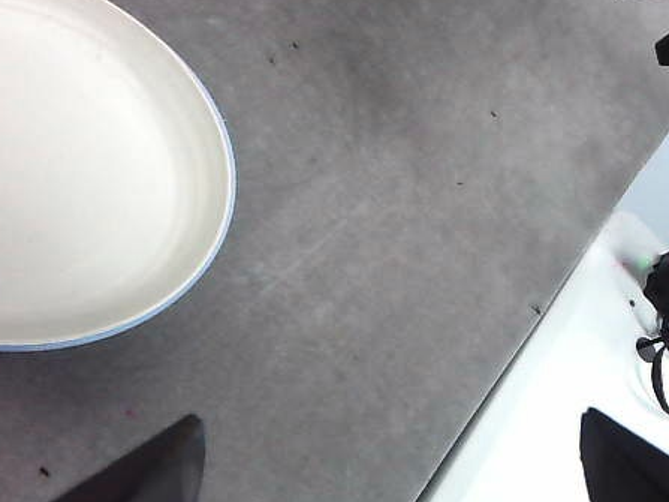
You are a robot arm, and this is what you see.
The depth of the surface at (353, 457) is 37.4 cm.
The surface at (391, 481) and the surface at (138, 168) sit about 21.3 cm from each other.
The estimated depth of the surface at (506, 12) from the camera is 58.3 cm.
